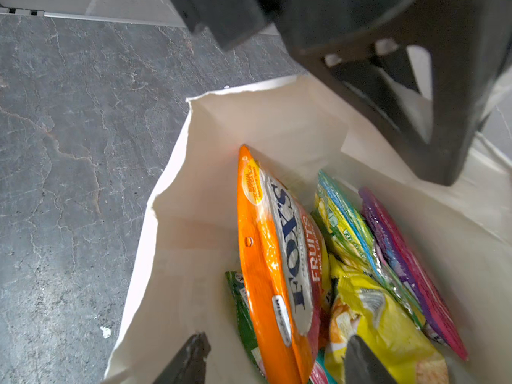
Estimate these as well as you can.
The side of the gripper that the yellow packet at (367, 314) is on is the right.
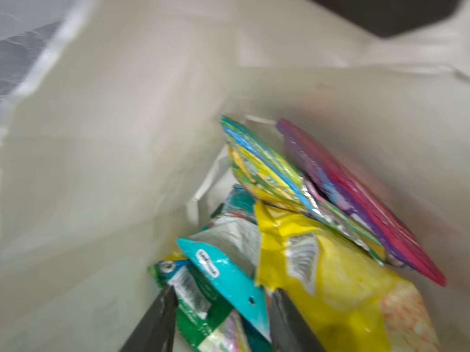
The side of the gripper that the yellow packet at (361, 308) is on is the right.
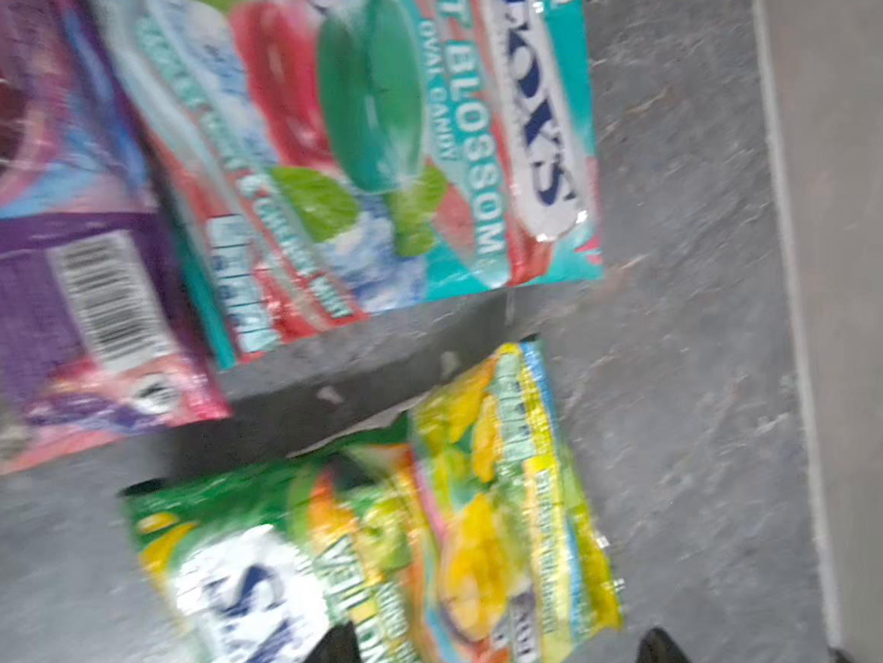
The side of the gripper that the crinkly green plastic snack packet at (354, 60) is on is the left.
